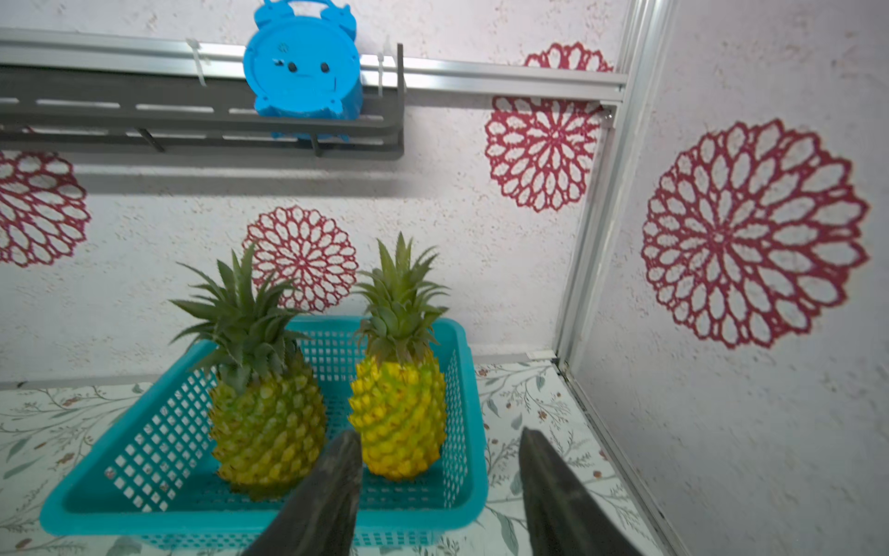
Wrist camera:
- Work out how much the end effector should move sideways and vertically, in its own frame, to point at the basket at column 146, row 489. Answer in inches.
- Go 11.9 in left and 9.4 in down.
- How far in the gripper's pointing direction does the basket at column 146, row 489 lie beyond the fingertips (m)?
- 0.126 m forward.
